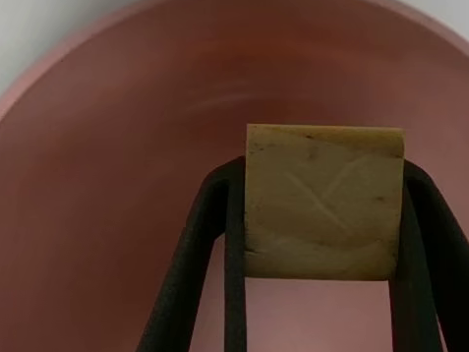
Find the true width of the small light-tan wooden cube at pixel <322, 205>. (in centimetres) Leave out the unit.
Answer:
2.7
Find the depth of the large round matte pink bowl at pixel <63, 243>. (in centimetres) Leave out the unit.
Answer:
18.0
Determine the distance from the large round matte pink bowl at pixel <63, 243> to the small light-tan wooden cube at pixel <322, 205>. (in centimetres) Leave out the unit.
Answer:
9.6
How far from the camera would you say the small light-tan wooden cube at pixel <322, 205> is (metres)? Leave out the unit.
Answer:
0.111
